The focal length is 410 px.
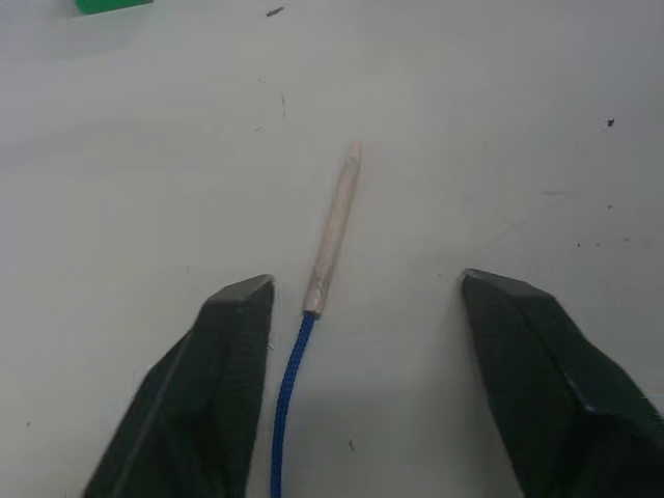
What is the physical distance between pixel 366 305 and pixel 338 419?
2.7 cm

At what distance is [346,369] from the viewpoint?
0.307 feet

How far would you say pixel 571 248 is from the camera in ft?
0.34

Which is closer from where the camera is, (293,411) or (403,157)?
(293,411)

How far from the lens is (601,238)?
0.337 ft

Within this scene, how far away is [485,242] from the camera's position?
105 millimetres

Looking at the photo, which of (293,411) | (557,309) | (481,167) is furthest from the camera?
(481,167)

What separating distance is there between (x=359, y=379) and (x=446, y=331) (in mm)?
23

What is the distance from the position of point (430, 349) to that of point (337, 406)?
0.081 feet

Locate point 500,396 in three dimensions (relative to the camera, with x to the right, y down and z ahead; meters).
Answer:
(0.031, 0.027, 0.075)

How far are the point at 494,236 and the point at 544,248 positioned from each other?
0.01m

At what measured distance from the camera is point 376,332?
3.82 inches

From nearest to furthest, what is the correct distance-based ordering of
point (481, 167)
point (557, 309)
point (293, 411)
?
point (557, 309)
point (293, 411)
point (481, 167)

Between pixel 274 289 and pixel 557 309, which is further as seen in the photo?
pixel 274 289

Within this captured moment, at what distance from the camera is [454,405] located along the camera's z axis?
0.291 feet

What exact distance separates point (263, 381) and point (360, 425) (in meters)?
0.03

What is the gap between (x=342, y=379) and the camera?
0.09 meters

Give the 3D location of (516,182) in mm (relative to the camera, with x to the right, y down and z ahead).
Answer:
(50, -18, 111)

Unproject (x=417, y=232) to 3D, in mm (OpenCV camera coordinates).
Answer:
(22, -4, 107)

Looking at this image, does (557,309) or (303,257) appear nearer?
(557,309)

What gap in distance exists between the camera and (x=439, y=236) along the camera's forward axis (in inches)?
4.19

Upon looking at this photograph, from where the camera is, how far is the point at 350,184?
0.11 metres

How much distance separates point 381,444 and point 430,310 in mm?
32
